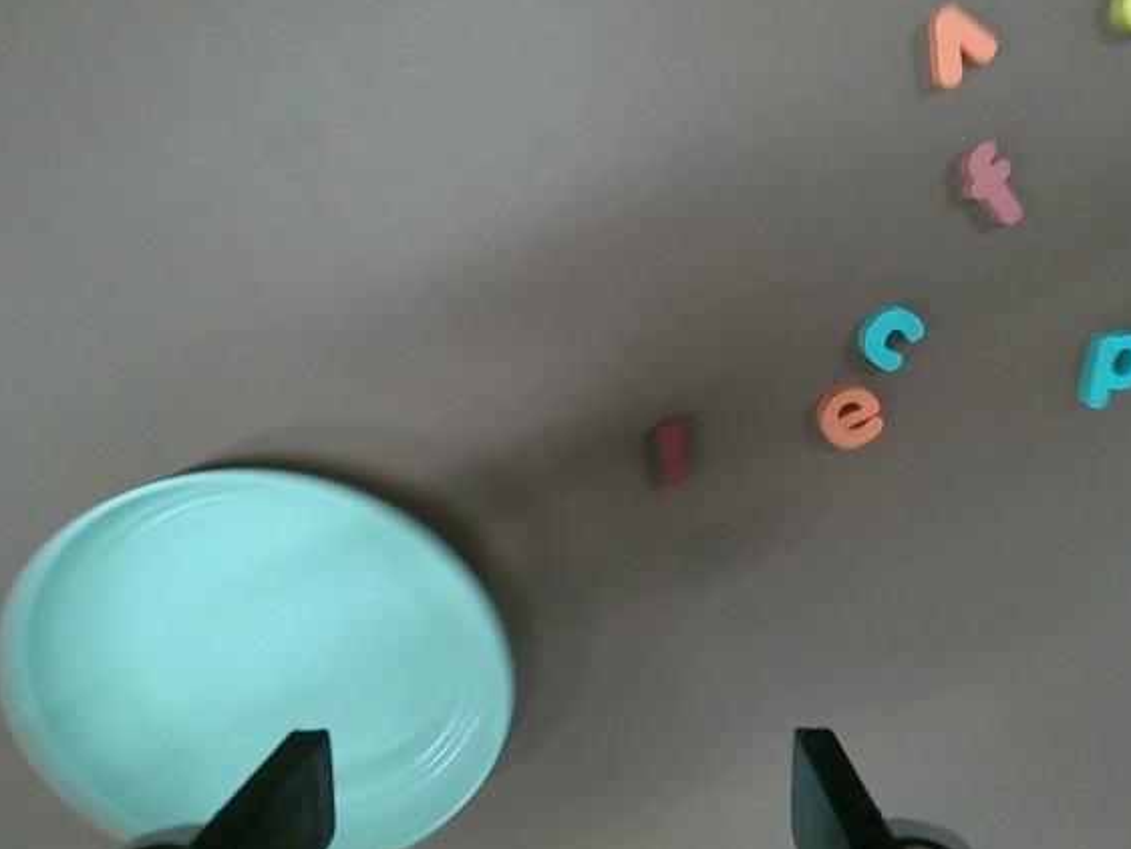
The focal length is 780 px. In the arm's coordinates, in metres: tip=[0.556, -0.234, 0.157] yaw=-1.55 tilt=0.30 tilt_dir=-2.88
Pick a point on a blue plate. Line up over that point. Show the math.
Blue plate: pixel (216, 612)
Spot straight below the gripper: (556, 453)
Error right in the image ≈ -0.145 m
Error up in the image ≈ -0.061 m
Image right, in the arm's axes = (cos(yaw), sin(yaw)) = (cos(-1.55), sin(-1.55)) = (0.021, -1.000)
Image up, in the arm's axes = (-sin(yaw), cos(yaw)) = (1.000, 0.021)
Move = error right × image right + error up × image up = -0.145 × (0.021, -1.000) + (-0.061) × (1.000, 0.021) = (-0.064, 0.144) m
Goal = tip + move = (0.556, -0.234) + (-0.064, 0.144) = (0.492, -0.090) m
Distance to move = √((-0.064)² + 0.144²) = 0.158 m
Lined up before the move (within 0.02 m)? 0.158 ≥ 0.02, so no
